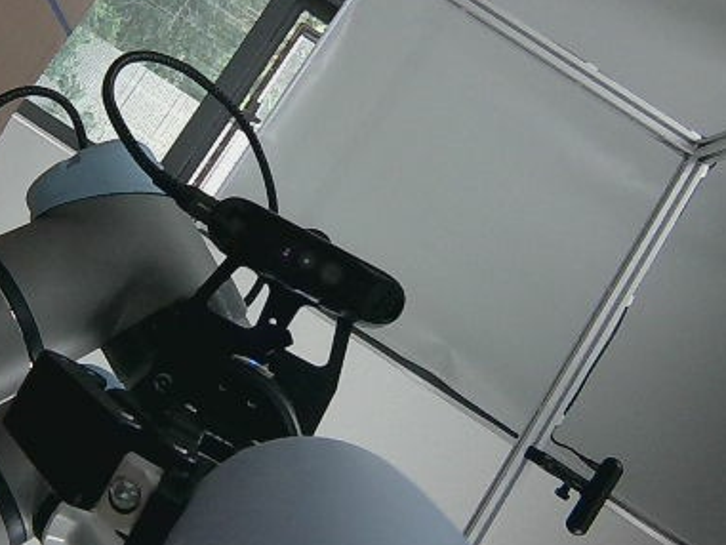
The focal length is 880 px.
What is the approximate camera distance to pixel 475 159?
252.2 cm

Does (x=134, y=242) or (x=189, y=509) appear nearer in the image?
(x=189, y=509)

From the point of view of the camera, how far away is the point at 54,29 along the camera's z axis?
3.967 ft

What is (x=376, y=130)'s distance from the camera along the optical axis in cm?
248.2

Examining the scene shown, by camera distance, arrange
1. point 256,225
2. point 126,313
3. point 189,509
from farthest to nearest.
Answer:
point 126,313 → point 256,225 → point 189,509

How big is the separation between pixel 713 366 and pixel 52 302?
8.177 ft

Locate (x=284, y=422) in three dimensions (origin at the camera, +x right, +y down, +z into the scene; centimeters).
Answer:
(-3.4, 6.4, 38.5)

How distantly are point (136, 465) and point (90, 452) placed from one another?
0.021 meters

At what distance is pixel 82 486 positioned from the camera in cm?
29.8

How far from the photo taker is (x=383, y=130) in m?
2.485

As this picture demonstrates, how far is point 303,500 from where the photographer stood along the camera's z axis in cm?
24.6

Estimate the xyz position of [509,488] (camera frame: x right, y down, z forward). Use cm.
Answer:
(21.5, 32.0, 136.7)

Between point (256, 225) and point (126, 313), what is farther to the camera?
point (126, 313)

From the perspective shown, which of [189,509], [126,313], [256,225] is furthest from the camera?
[126,313]

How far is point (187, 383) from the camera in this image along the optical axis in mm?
404

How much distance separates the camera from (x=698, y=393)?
8.672 ft

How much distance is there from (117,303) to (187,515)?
0.231 m

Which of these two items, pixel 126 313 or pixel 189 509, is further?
pixel 126 313

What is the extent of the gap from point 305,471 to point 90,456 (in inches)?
3.44

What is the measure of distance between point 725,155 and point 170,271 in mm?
1097

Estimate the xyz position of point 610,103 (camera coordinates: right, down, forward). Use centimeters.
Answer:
(38.1, -26.1, 139.2)

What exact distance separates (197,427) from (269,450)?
118 millimetres

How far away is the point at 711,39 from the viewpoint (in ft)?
9.145
